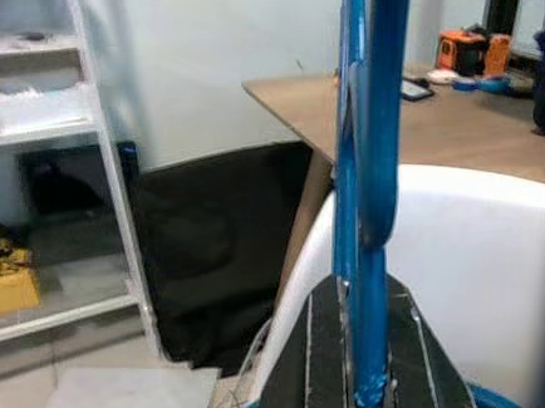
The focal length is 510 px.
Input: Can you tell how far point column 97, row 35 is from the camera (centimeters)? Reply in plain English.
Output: In this image, the depth of point column 97, row 35 is roughly 123.3 cm.
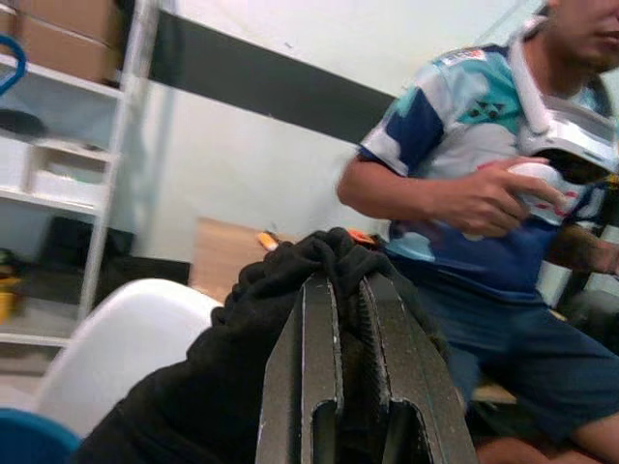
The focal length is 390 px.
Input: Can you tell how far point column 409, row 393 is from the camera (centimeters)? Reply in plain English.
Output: In this image, the depth of point column 409, row 393 is roughly 6.5 cm.
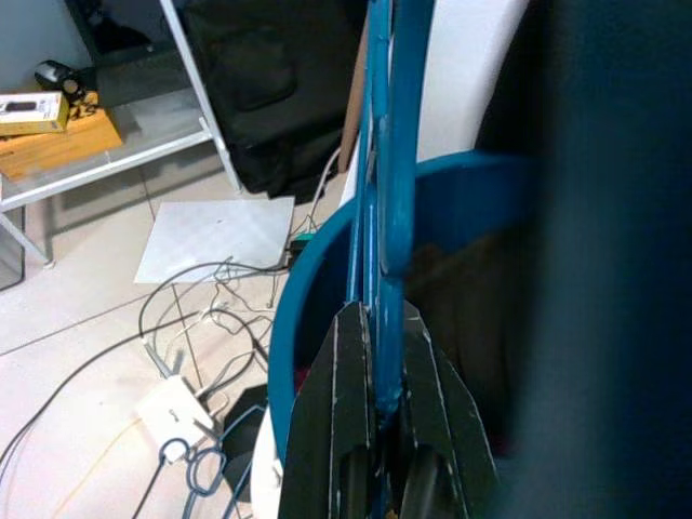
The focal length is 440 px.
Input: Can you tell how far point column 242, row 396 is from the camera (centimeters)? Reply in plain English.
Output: In this image, the depth of point column 242, row 396 is roughly 86.4 cm.
